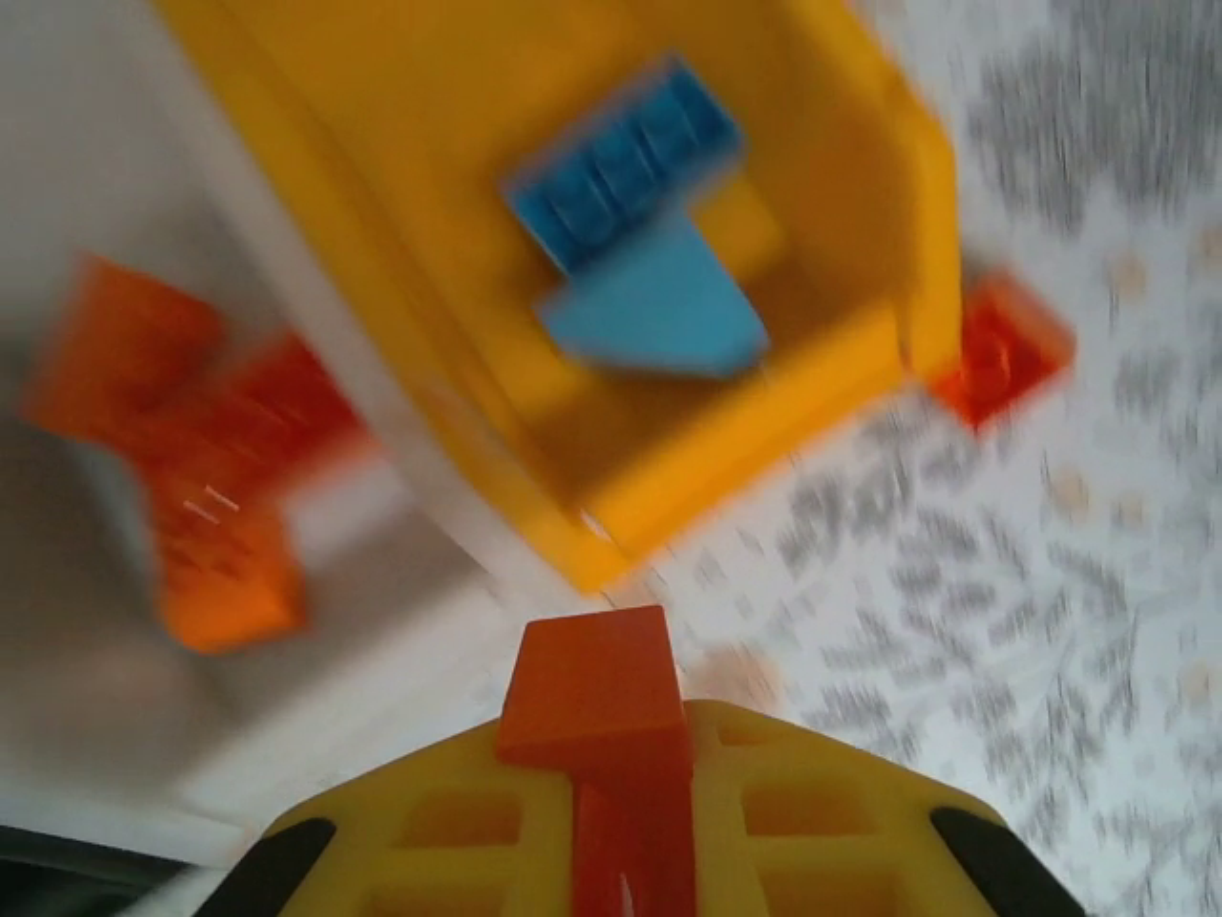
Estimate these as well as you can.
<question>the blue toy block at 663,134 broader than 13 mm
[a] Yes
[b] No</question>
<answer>[a] Yes</answer>
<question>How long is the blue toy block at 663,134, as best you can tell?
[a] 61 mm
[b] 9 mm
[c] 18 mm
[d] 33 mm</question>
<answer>[a] 61 mm</answer>
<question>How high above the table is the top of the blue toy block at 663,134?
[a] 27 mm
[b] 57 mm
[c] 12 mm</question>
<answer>[a] 27 mm</answer>
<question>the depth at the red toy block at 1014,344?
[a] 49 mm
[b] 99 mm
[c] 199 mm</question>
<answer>[c] 199 mm</answer>
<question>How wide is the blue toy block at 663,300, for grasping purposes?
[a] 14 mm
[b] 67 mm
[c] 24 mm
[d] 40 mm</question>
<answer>[d] 40 mm</answer>
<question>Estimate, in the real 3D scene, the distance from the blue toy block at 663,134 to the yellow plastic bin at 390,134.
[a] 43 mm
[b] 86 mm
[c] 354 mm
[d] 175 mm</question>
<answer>[b] 86 mm</answer>
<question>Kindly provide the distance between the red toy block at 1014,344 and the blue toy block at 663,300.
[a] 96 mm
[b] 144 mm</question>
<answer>[a] 96 mm</answer>
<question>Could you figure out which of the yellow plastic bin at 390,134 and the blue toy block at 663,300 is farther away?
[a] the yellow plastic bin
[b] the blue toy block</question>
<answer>[a] the yellow plastic bin</answer>
